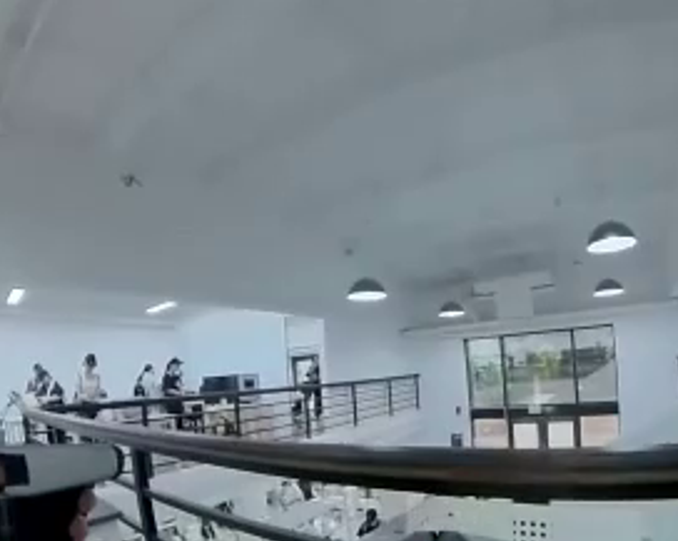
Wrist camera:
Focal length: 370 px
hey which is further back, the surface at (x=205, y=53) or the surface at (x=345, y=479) The surface at (x=205, y=53)
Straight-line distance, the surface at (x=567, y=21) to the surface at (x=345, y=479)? 3.42 meters
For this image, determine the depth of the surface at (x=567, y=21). 2.42 meters
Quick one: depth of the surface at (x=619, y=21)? 2.25 meters
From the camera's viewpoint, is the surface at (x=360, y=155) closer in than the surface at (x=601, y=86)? No
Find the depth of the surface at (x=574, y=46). 2.61 meters
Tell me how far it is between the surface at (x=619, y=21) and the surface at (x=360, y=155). 2.93 meters
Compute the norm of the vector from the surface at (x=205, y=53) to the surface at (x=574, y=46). 2.98 meters
